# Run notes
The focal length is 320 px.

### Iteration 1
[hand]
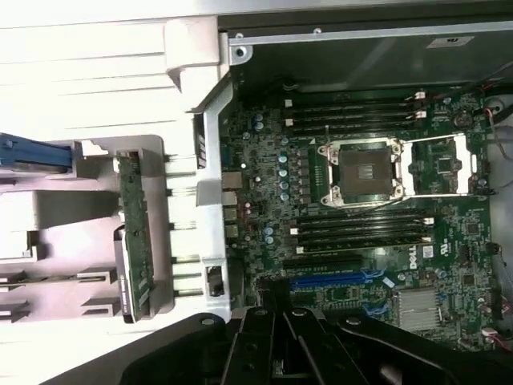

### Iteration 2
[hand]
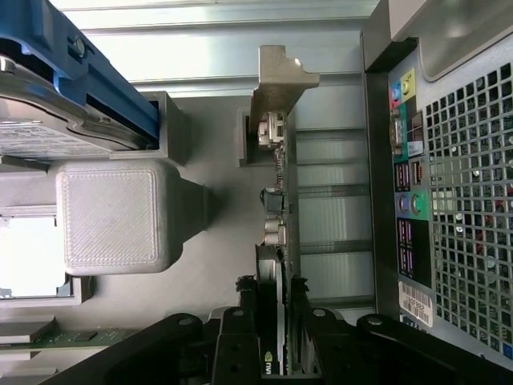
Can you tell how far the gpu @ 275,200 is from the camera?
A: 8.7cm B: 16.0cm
B
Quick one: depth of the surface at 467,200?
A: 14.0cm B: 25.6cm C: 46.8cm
A
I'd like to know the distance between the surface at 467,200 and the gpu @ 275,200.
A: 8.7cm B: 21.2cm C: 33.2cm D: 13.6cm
A
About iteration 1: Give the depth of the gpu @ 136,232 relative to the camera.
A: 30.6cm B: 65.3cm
A
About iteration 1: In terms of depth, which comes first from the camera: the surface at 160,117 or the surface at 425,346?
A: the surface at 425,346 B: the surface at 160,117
A
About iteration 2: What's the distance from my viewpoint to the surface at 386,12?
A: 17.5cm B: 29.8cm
A
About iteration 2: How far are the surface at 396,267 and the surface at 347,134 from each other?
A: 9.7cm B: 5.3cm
A
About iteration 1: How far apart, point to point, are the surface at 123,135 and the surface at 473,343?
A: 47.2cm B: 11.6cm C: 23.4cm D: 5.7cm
A
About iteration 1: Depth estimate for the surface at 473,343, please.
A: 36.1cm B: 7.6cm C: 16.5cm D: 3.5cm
A
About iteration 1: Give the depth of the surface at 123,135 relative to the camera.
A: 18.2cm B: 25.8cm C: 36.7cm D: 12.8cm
C
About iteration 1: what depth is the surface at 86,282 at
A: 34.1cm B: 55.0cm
A
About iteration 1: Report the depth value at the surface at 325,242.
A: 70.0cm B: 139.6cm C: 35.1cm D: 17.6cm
C
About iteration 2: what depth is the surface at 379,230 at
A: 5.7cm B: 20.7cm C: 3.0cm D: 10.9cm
B
